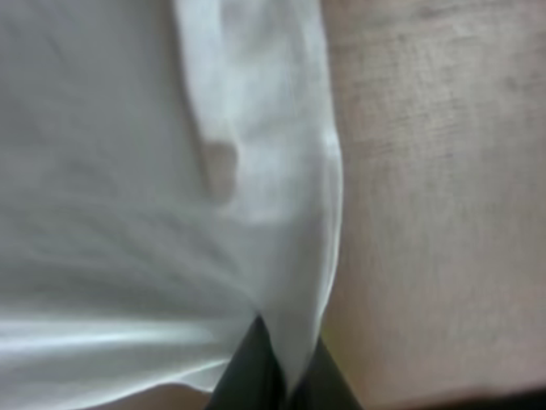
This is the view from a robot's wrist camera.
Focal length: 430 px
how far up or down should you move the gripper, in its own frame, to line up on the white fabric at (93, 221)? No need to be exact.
up 3 centimeters
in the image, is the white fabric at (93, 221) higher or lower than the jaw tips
higher
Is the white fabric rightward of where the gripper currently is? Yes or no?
no
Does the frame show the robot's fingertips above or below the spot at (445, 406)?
above
